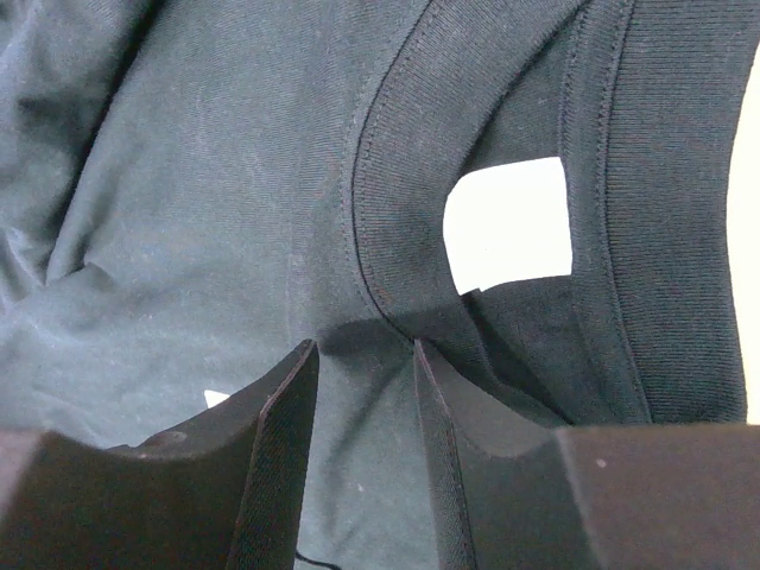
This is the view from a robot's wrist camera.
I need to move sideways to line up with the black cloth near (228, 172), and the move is 4.9 cm to the left.
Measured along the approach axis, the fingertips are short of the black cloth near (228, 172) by 5.6 cm.
